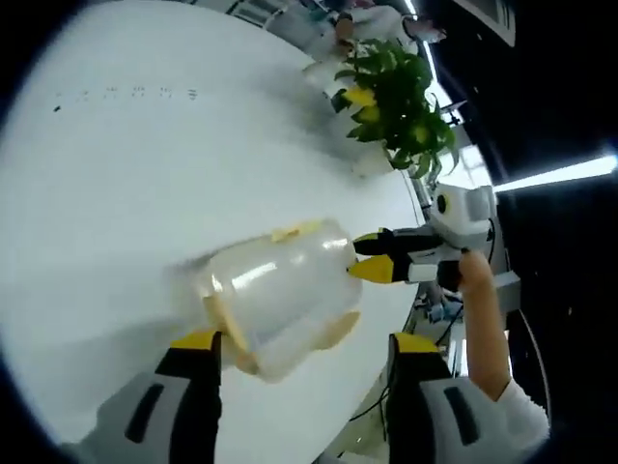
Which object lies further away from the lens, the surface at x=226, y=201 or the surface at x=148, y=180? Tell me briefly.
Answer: The surface at x=226, y=201 lies farther out.
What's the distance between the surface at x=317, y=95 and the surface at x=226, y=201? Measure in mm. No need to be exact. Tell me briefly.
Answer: 528 millimeters
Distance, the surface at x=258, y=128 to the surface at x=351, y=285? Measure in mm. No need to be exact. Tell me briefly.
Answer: 273 millimeters or so.
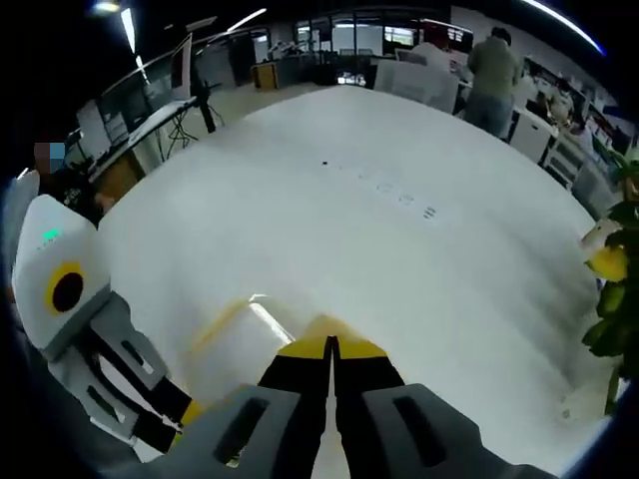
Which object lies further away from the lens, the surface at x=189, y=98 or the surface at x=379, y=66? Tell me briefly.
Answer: The surface at x=379, y=66 lies farther out.
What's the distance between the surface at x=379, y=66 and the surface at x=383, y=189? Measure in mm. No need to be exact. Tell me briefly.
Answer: 1048 millimeters
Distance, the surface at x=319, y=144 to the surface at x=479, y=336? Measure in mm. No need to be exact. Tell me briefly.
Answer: 456 millimeters or so.
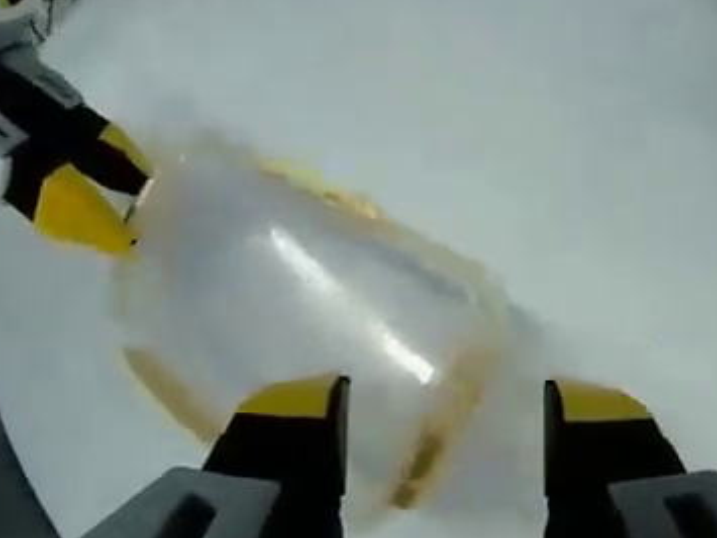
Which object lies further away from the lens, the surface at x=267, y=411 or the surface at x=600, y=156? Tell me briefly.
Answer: The surface at x=600, y=156 lies farther out.
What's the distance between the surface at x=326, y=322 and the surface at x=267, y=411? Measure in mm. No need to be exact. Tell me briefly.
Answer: 132 millimeters
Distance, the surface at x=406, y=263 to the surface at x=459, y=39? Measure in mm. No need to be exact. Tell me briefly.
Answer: 156 millimeters or so.
